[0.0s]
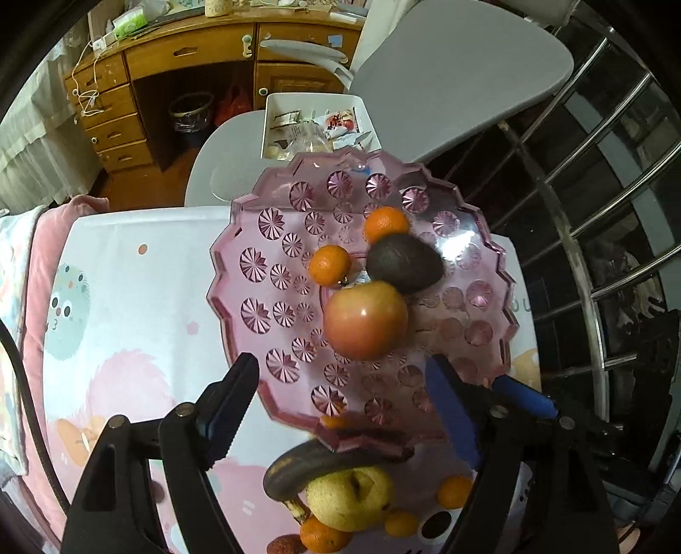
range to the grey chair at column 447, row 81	29 centimetres
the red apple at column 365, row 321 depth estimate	18 centimetres
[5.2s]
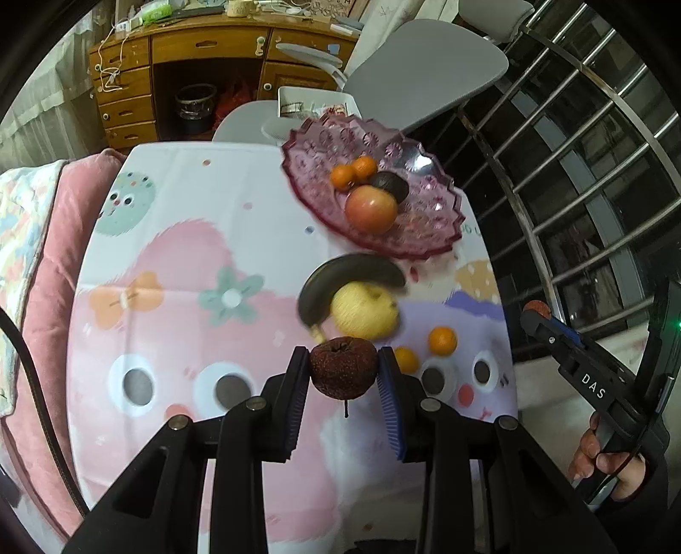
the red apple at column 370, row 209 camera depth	31 centimetres
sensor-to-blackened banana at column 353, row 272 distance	28 centimetres
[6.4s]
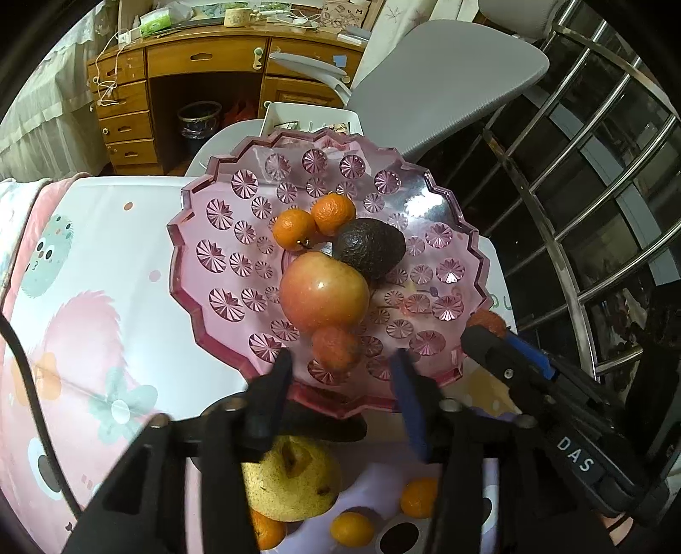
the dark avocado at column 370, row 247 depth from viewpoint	21 centimetres
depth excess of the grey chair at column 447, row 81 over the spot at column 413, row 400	22 centimetres
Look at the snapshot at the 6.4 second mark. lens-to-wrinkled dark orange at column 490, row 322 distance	14 centimetres
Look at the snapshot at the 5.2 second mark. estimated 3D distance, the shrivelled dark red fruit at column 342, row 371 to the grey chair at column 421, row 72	66 centimetres
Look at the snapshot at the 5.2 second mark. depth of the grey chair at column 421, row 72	44 centimetres
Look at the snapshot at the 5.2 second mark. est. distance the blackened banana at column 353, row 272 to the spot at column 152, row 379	25 centimetres
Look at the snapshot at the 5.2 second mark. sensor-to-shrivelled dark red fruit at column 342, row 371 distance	11 centimetres
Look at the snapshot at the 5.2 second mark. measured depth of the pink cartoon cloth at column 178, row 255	27 centimetres
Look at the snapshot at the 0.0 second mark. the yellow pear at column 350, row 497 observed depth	15 centimetres
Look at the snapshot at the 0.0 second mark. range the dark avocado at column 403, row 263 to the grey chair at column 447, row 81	34 centimetres
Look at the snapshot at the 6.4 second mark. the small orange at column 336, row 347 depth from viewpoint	16 centimetres
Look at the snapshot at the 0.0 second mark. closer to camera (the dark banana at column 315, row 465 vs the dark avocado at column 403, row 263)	the dark banana
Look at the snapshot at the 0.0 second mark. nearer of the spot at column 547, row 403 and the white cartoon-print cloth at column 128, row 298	the spot at column 547, row 403
